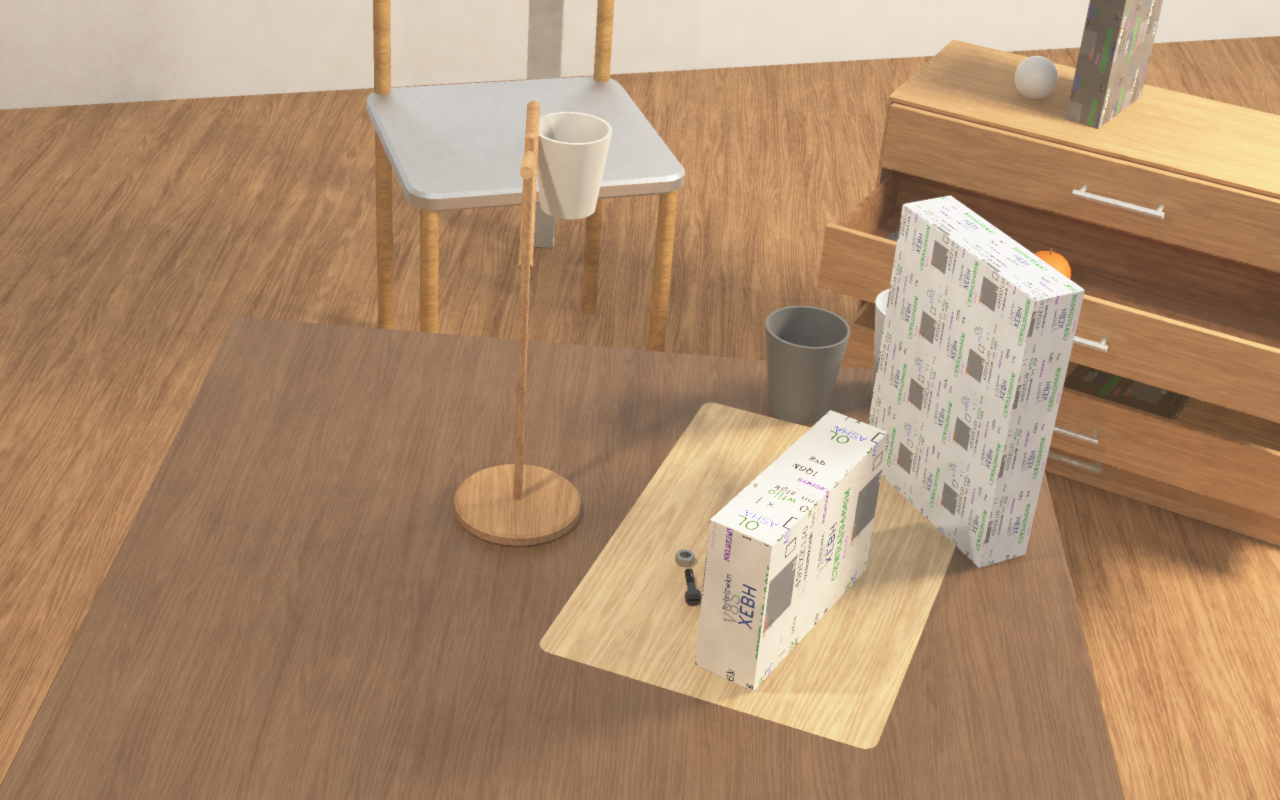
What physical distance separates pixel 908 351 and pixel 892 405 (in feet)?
0.226

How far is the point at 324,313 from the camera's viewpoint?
324.5cm

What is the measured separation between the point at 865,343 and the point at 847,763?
58.55 inches

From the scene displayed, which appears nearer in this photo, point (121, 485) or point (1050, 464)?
point (121, 485)

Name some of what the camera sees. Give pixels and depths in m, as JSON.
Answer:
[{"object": "bolt", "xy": [692, 591], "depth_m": 1.601}, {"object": "box", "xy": [971, 375], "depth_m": 1.633}]

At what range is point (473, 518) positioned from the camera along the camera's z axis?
1.676 meters

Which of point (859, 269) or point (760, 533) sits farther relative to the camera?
point (859, 269)

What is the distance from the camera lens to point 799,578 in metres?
1.516

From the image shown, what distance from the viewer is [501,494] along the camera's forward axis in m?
1.711

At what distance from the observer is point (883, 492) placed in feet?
5.840

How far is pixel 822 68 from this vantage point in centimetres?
442.9

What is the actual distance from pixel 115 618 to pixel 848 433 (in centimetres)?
66.0

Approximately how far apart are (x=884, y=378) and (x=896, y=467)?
91 millimetres

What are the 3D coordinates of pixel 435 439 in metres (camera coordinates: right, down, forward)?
(-0.208, 0.040, 1.809)

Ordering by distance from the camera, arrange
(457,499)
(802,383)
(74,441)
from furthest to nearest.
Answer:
(74,441) → (802,383) → (457,499)

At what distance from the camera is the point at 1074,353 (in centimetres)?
256.3

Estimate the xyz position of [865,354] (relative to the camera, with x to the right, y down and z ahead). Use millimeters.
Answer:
(365, -74, 2881)

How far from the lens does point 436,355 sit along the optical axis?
76.71 inches
